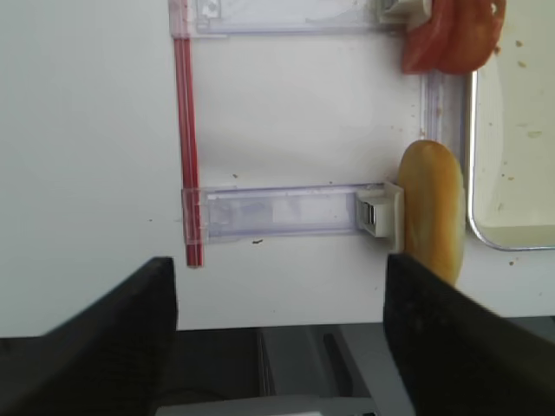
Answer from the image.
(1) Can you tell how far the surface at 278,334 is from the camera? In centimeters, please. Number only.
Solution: 32.5
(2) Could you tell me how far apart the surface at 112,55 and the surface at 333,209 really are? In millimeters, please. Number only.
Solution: 179
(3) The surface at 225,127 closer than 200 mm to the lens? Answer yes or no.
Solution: no
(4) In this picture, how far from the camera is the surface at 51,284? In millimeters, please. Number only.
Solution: 298
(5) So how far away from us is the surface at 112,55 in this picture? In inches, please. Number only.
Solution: 10.9
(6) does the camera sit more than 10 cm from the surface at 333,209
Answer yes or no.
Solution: yes
